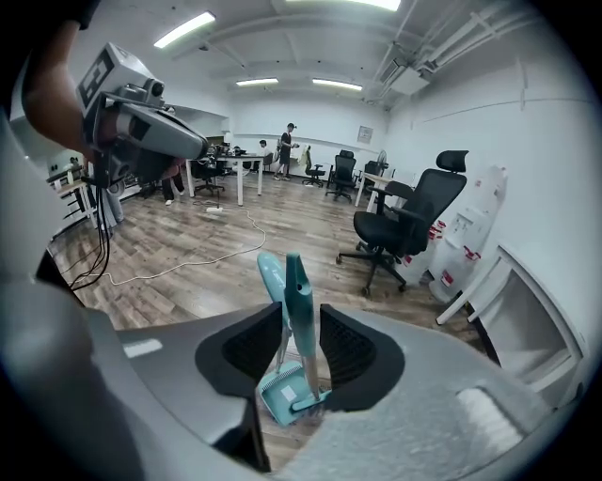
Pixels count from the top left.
Prompt: Guess how far the broom handle at x=297, y=281 is from the lens.
Response: Depth: 0.10 metres.

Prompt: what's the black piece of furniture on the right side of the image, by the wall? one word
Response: Chair

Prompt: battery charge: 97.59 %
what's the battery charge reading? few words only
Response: 97.59 %

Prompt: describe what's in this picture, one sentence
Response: A wrist-style fisheye view of an office with a wood-look floor, showing a gripper around teal handles with a teal dustpan below, another handheld device at upper left, and desks, chairs and people in the background.

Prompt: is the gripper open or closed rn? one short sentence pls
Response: The gripper is partly open, with its jaws apart on either side of the teal handles.

